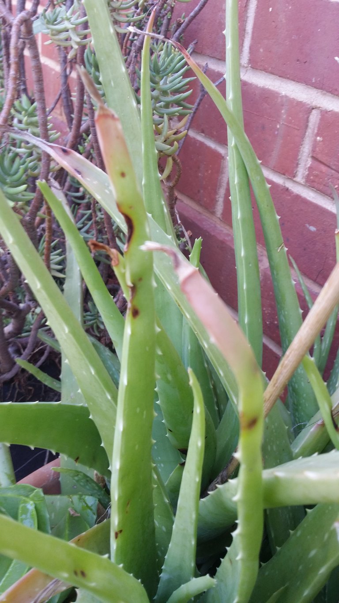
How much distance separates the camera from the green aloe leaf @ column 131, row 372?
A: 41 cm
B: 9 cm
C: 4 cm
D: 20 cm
A
